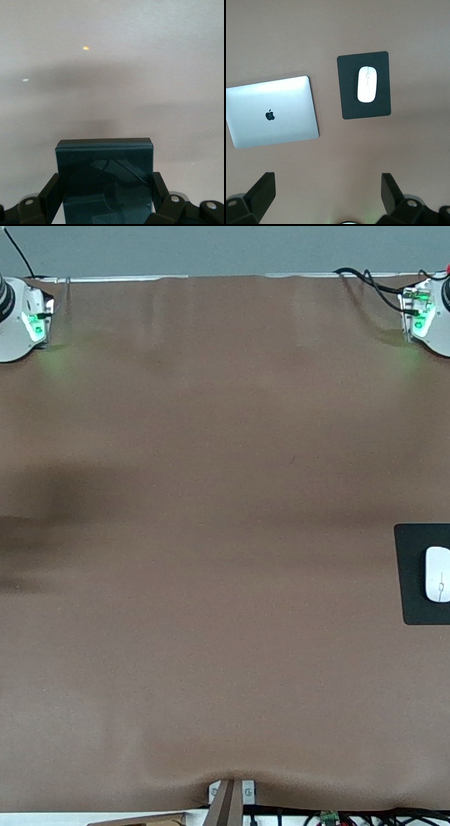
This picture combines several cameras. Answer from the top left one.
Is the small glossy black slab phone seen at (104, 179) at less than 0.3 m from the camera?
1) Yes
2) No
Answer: 1
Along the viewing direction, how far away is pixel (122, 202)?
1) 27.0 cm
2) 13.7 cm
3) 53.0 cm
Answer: 2
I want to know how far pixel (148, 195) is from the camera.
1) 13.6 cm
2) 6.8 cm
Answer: 1
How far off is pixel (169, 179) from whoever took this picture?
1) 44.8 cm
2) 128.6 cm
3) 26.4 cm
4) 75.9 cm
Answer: 3
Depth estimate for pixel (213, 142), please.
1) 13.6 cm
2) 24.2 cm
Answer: 2
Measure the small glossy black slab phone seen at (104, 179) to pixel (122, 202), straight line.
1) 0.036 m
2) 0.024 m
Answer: 2
